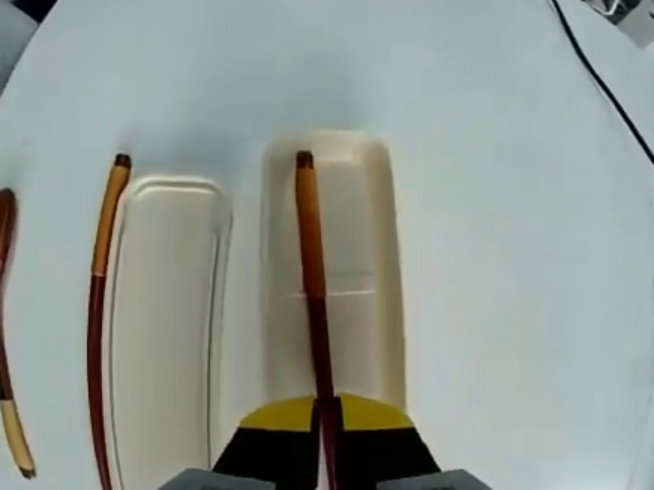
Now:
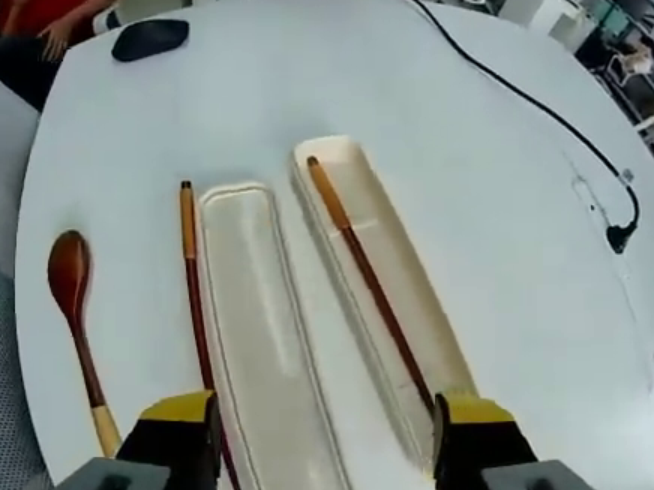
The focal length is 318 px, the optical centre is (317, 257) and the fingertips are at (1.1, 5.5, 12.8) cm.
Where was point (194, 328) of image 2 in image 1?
[88, 367]
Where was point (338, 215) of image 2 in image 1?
[311, 255]
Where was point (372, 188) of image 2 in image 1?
[382, 213]
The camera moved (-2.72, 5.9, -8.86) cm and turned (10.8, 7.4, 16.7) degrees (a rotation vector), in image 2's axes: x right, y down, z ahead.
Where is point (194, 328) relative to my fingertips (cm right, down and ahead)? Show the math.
In image 1: (88, 367)
Lens distortion: too large to triangulate
Depth by eye ≈ 17.9 cm
Right of the camera ≈ -7.5 cm
Down from the camera ≈ 4.3 cm
Offset = (right, down, depth) − fingertips = (-7.5, 4.3, 17.9) − (1.1, 5.5, 12.8) = (-8.6, -1.2, 5.1) cm
Would closing now pinch that exact spot? no
